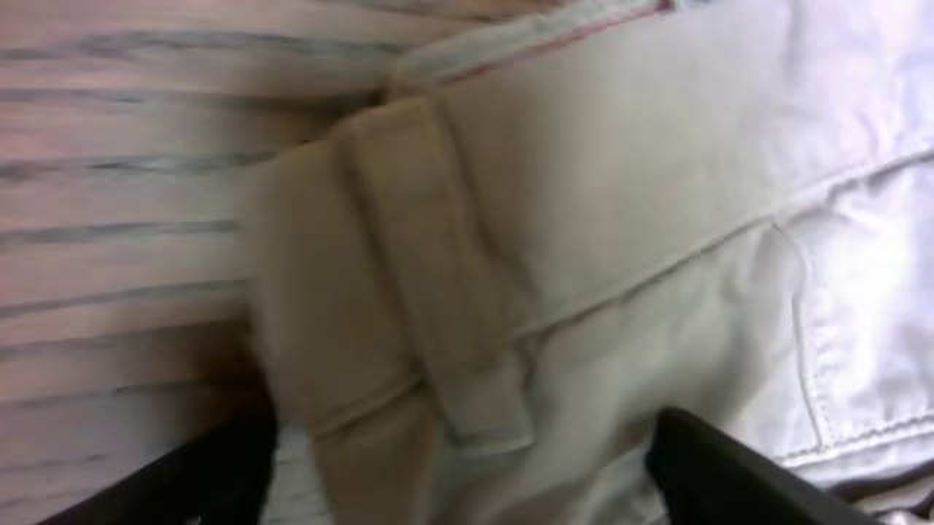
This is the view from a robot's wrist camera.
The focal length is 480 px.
how do i move the hand so it points straight at the cream khaki cotton shorts @ (855,292), left/right and up/down Answer: right 2.9 inches, then up 1.2 inches
What depth would a depth sensor at the camera report for the cream khaki cotton shorts @ (855,292)? Answer: approx. 3.4 inches
